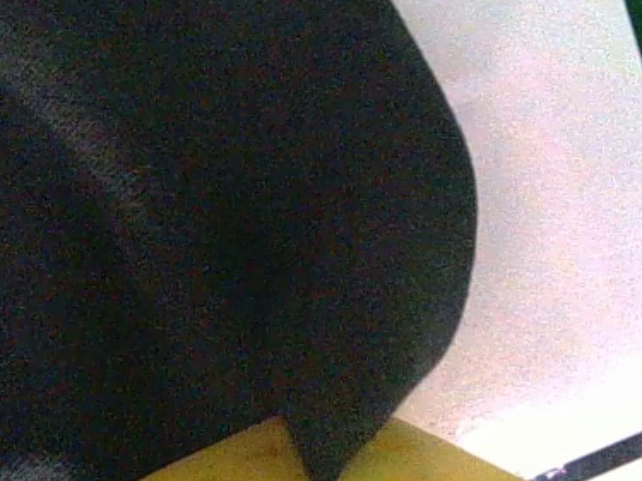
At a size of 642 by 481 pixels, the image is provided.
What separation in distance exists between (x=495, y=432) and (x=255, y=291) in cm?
4.2

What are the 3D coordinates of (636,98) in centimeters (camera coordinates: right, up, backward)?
(4.4, 2.0, -9.3)

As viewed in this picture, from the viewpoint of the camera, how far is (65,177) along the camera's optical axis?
0.273 ft

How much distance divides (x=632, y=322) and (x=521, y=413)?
21mm

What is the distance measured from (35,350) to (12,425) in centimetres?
1.1

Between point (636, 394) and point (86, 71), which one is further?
point (636, 394)

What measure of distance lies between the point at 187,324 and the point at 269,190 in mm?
20

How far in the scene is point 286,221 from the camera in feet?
0.28

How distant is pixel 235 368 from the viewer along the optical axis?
8.8 cm

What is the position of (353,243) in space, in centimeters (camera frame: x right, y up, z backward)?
(0.4, 0.0, -8.8)

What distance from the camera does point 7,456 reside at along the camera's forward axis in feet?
0.30

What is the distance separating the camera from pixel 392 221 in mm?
88

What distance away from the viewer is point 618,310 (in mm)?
99

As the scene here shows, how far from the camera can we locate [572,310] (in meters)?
0.10

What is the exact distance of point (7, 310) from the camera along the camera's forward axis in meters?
0.09

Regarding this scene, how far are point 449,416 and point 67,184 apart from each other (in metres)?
0.06

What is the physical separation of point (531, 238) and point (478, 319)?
14 mm

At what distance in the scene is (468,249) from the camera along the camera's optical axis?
0.306 feet

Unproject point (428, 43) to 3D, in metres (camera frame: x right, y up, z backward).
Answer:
(0.014, 0.026, -0.088)
